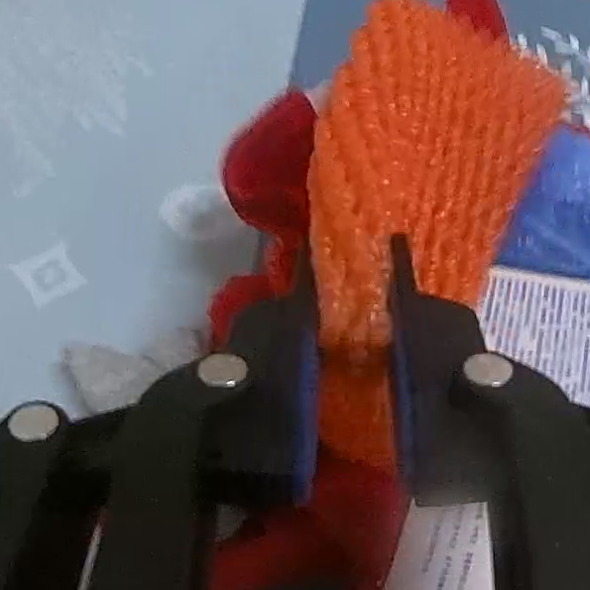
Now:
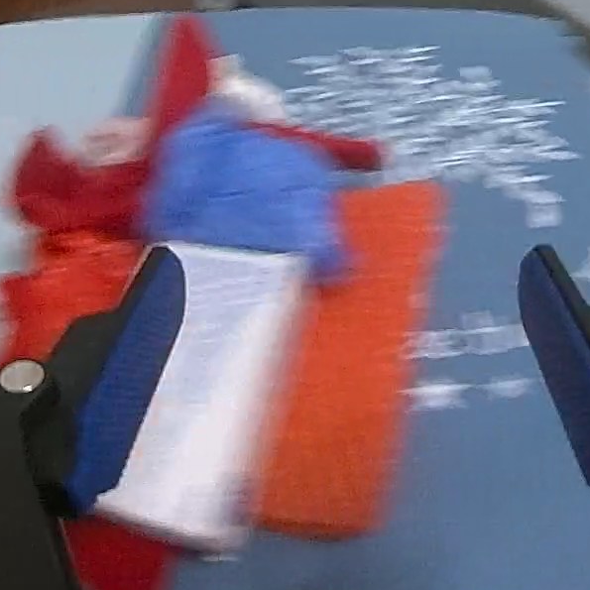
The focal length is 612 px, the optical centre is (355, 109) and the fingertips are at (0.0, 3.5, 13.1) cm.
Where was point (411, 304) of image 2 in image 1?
out of view
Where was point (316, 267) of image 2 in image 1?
out of view
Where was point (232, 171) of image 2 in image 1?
[559, 181]
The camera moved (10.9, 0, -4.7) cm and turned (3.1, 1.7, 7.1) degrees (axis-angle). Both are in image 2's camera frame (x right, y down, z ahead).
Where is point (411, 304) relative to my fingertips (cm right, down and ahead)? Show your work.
In image 1: out of view, so can't triangulate
Depth by eye ≈ 21.7 cm
Right of the camera ≈ 2.0 cm
Down from the camera ≈ 7.2 cm
Offset = (right, down, depth) − fingertips = (2.0, 7.2, 21.7) − (0.0, 3.5, 13.1) = (2.0, 3.7, 8.6) cm
Between the fingers? no
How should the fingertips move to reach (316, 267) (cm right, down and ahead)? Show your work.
In image 1: out of view, so can't triangulate
Depth by eye ≈ 21.9 cm
Right of the camera = (x − centre x) × depth ÷ focal length = (316 − 355) × 21.9 ÷ 612 = -1.4 cm
Down from the camera = (y − centre y) × depth ÷ focal length = (267 − 109) × 21.9 ÷ 612 = 5.7 cm
Offset = (right, down, depth) − fingertips = (-1.4, 5.7, 21.9) − (0.0, 3.5, 13.1) = (-1.4, 2.2, 8.8) cm
Between the fingers? no
